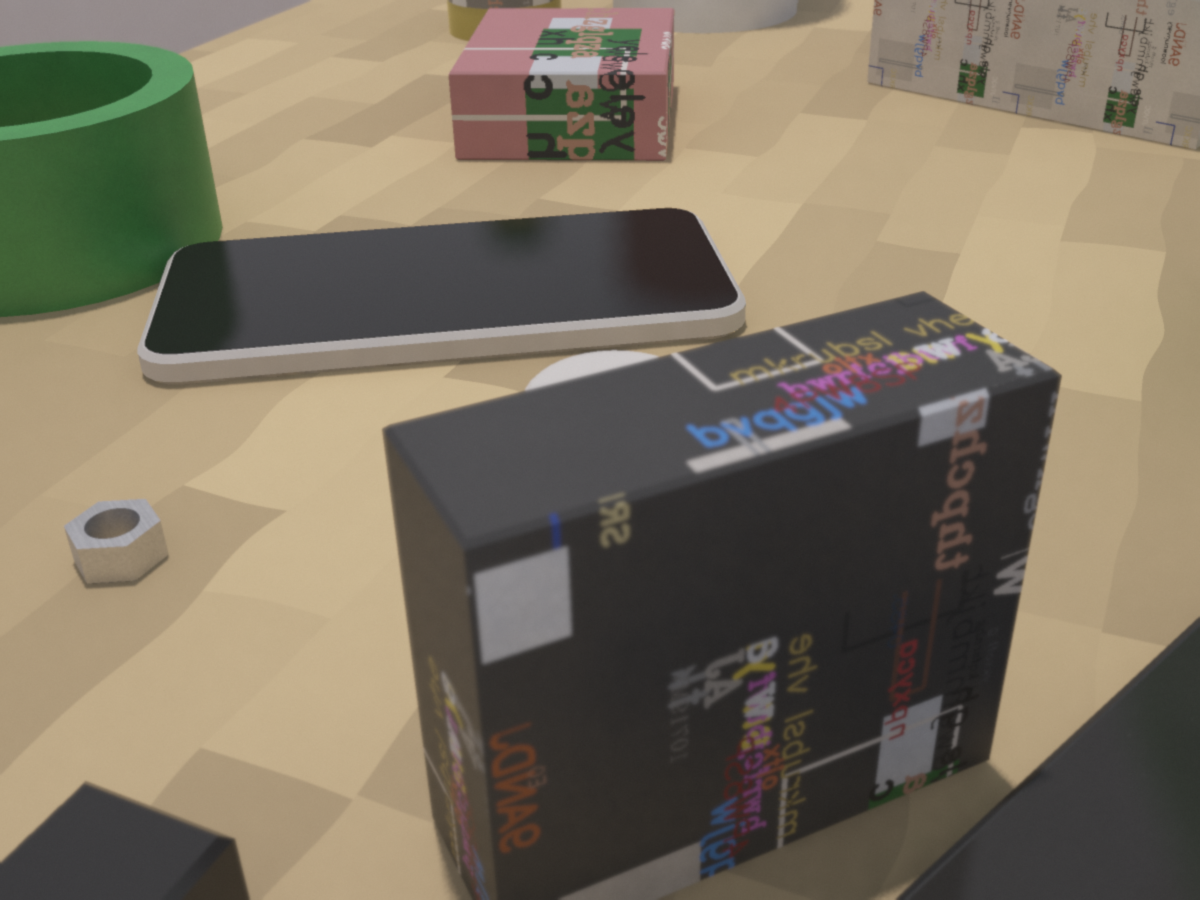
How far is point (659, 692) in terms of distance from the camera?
16.3 centimetres

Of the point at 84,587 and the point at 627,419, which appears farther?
the point at 84,587

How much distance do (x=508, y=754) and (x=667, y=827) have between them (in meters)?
0.03

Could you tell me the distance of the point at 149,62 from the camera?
1.269 feet

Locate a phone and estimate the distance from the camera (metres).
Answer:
(437, 295), 0.338 metres

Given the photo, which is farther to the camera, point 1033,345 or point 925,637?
point 1033,345

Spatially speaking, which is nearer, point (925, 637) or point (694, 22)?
point (925, 637)

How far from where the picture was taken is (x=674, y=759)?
17.1 centimetres

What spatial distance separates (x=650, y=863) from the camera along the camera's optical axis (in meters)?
0.18

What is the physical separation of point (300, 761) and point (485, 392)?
122 mm

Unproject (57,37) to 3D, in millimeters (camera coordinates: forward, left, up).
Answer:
(2729, 1139, 866)

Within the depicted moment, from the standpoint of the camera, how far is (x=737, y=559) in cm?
15.8

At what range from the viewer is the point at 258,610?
0.794 ft

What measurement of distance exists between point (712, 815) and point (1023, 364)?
0.07m

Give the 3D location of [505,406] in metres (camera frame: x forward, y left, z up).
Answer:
(0.163, 0.012, 0.005)

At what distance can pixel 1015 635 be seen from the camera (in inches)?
9.10

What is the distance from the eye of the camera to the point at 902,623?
0.585ft

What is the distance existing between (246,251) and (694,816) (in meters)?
0.24
